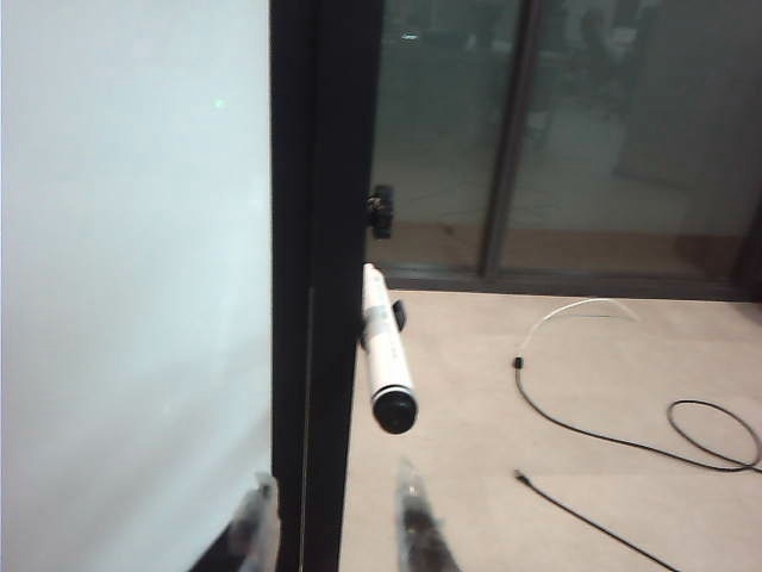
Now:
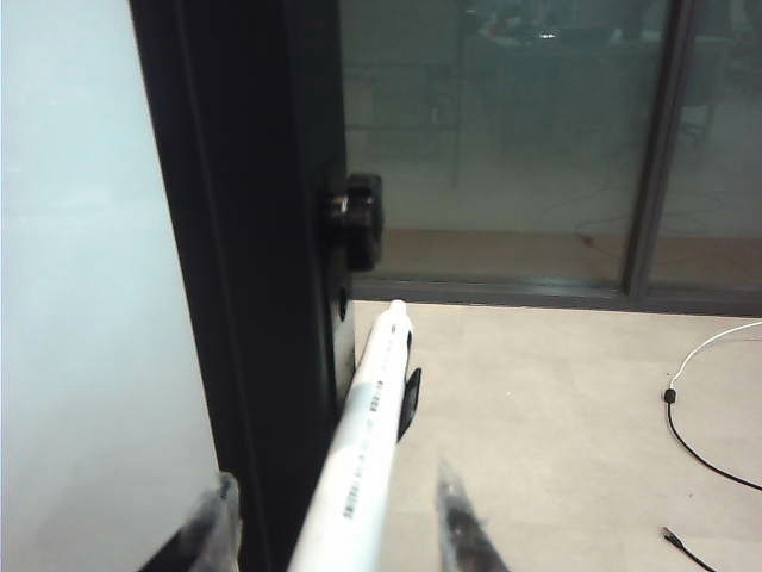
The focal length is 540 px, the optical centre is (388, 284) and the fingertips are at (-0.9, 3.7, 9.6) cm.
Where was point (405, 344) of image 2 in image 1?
[384, 288]
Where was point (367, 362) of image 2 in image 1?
[370, 296]
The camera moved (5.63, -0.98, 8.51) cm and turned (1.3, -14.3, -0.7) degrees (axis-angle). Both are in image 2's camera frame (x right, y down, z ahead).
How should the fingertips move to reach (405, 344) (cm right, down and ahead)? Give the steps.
Match in image 1: (384, 288)
Lens distortion: small
Corrected for the turn = (384, 288) rotated by (-1.3, 14.3, 0.7) degrees = (521, 301)
Shift in x = 521 - 405 = 116 px
Pixels from centre = 521 - 388 = 133 px
Depth = (focal length · move right - pixels from centre · move ahead) / shift = (540 · 5.63 - 133 · 8.51) / 116 = (3040.2 - 1131.83) / 116 = 1908.37 / 116 = 16.5 cm
Right of the camera = (x - centre x) · depth / focal length = (405 - 388) · 16.5 / 540 = 0.5 cm
Down from the camera = (y - centre y) · depth / focal length = (344 - 284) · 16.5 / 540 = 1.8 cm
From the fingertips = (right, down, depth) - fingertips = (0.5, 1.8, 16.5) - (-0.9, 3.7, 9.6) = (1.4, -1.9, 6.9) cm
Between the fingers? no
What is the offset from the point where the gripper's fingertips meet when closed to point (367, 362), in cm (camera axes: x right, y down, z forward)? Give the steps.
Match in image 1: (370, 296)
Lens distortion: small
Corrected for the turn = (370, 296) rotated by (-1.3, 14.3, 0.7) degrees = (506, 309)
Shift in x = 506 - 367 = 139 px
Pixels from centre = 506 - 388 = 118 px
Depth = (focal length · move right - pixels from centre · move ahead) / shift = (540 · 5.63 - 118 · 8.51) / 139 = (3040.2 - 1004.18) / 139 = 2036.02 / 139 = 14.6 cm
Right of the camera = (x - centre x) · depth / focal length = (367 - 388) · 14.6 / 540 = -0.6 cm
Down from the camera = (y - centre y) · depth / focal length = (362 - 284) · 14.6 / 540 = 2.1 cm
From the fingertips = (right, down, depth) - fingertips = (-0.6, 2.1, 14.6) - (-0.9, 3.7, 9.6) = (0.3, -1.6, 5.0) cm
Between the fingers? no
